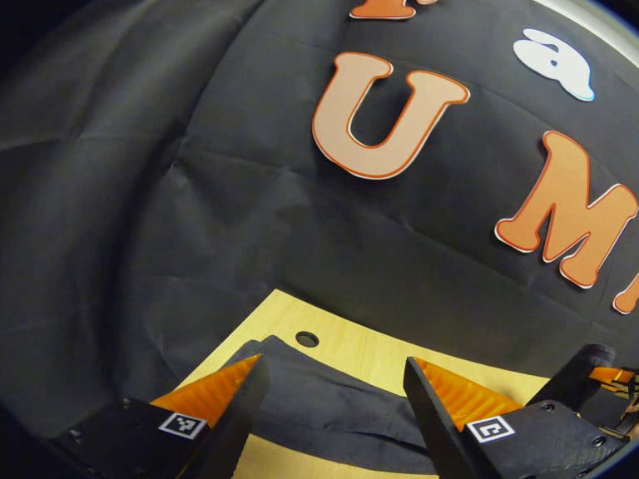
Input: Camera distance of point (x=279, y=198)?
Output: 693 millimeters
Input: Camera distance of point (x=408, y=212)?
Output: 575 millimeters
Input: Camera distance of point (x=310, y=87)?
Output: 570 millimeters
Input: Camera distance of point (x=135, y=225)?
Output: 565 millimeters
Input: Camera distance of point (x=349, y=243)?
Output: 664 millimeters
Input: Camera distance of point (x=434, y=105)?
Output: 449 millimeters
